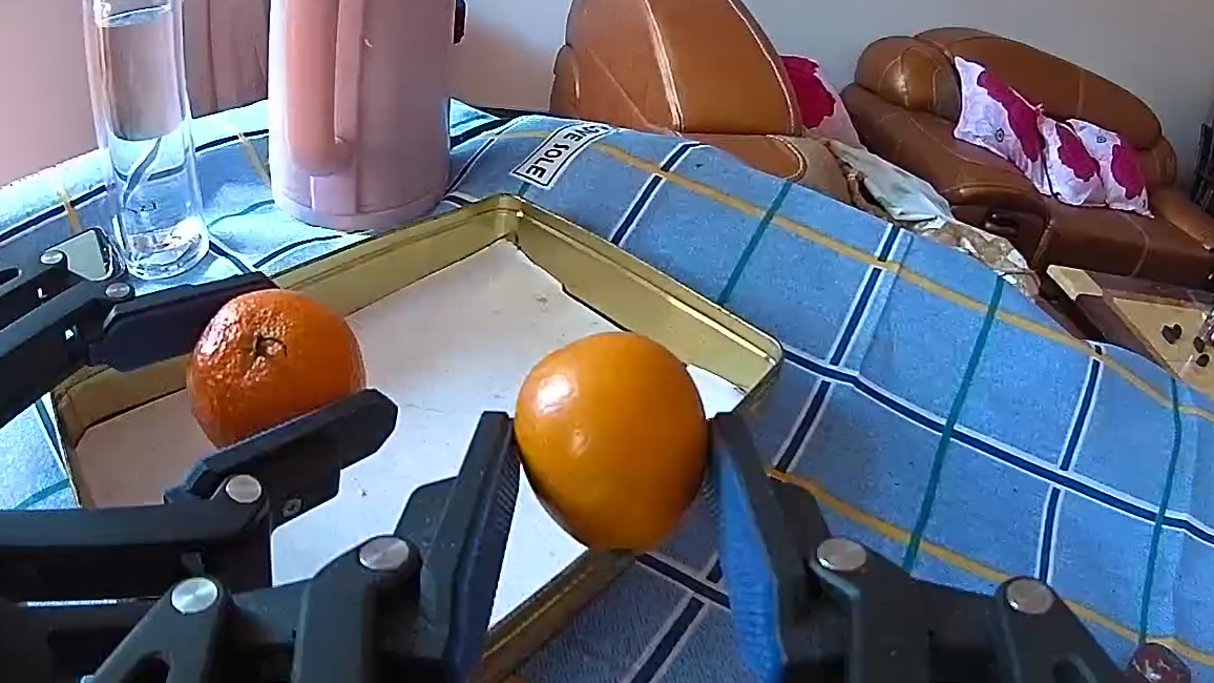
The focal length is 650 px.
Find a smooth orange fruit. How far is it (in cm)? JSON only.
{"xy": [612, 434], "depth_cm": 10.1}
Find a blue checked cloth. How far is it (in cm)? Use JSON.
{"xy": [957, 434], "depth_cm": 30.5}
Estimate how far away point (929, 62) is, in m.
2.16
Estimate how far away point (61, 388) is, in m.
0.20
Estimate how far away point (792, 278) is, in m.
0.37
